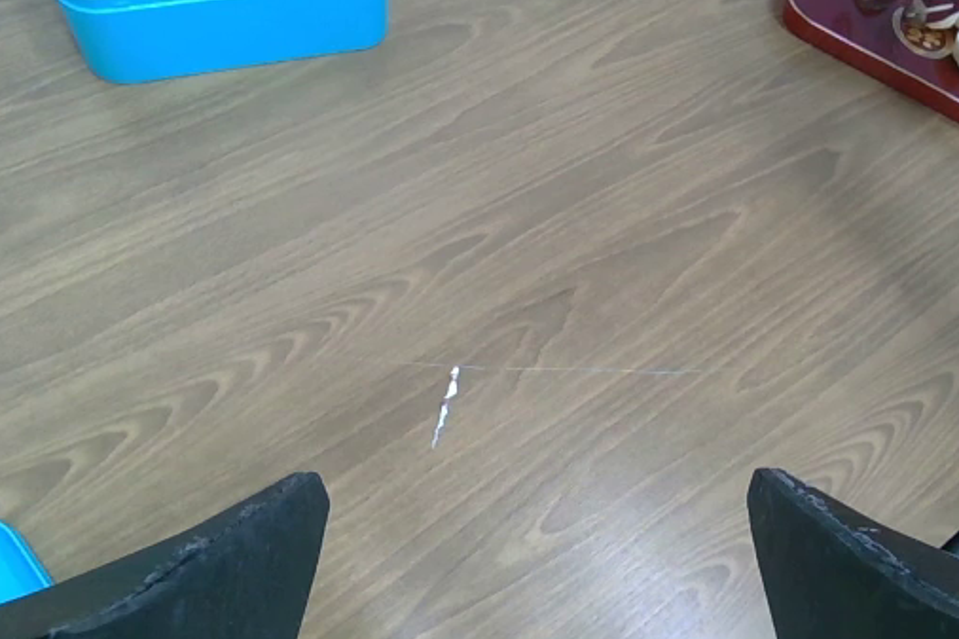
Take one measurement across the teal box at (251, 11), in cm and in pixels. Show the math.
True span ≈ 17.7 cm
Opposite edges: (65, 11), (387, 11)
Span in the image = 387 - 65 = 322 px
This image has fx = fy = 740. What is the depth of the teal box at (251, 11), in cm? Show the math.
Distance = focal length * true span / span in the image = 740 * 17.7 / 322 = 40.7 cm
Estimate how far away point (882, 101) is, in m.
0.570
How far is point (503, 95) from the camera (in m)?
0.495
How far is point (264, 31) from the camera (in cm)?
44.0
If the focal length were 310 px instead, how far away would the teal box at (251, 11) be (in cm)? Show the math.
Distance = focal length * true span / span in the image = 310 * 17.7 / 322 = 17.0 cm
